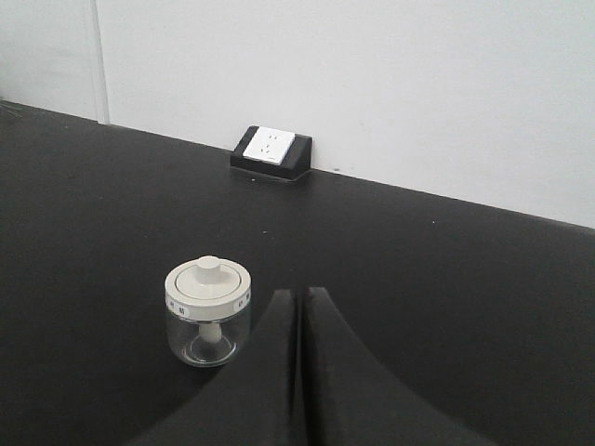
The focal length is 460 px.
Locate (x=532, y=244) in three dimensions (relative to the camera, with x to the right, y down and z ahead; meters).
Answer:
(0.361, 0.056, 0.711)

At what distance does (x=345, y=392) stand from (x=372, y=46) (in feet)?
2.704

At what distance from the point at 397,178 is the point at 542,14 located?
35.4cm

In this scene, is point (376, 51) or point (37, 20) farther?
point (37, 20)

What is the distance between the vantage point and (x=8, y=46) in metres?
1.224

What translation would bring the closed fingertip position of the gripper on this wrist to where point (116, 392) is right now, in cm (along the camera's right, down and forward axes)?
(-16.3, 13.6, 29.4)

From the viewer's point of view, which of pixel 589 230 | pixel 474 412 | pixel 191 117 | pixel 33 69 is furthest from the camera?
pixel 33 69

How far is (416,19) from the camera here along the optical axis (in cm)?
77.1

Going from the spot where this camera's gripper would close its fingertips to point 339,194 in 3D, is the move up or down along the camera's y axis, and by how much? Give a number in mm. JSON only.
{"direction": "up", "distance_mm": 56}

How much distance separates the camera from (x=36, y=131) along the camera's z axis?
108.1cm

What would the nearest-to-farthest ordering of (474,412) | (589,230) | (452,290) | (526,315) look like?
(474,412) → (526,315) → (452,290) → (589,230)

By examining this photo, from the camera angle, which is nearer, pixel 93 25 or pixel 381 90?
pixel 381 90

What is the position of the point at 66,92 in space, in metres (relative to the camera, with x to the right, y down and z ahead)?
(-0.600, -0.302, 1.197)

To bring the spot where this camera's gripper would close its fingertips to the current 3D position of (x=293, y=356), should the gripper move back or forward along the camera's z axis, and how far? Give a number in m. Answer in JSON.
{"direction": "back", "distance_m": 0.025}

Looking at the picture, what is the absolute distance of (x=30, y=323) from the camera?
489 millimetres

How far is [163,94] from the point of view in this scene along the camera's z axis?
42.01 inches

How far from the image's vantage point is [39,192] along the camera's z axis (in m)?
0.777

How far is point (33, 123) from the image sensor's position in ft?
3.739

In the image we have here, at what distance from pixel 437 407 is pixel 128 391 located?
280 millimetres

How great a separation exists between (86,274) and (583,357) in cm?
57.8

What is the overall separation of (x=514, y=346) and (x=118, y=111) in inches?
40.00

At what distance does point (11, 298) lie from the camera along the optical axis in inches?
20.64

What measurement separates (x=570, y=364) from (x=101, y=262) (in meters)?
0.560

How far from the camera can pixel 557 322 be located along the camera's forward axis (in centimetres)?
54.3

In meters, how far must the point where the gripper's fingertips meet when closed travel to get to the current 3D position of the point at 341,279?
0.484

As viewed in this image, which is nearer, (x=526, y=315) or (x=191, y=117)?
(x=526, y=315)

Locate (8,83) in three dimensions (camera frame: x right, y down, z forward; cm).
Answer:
(-80.0, -34.8, 127.7)
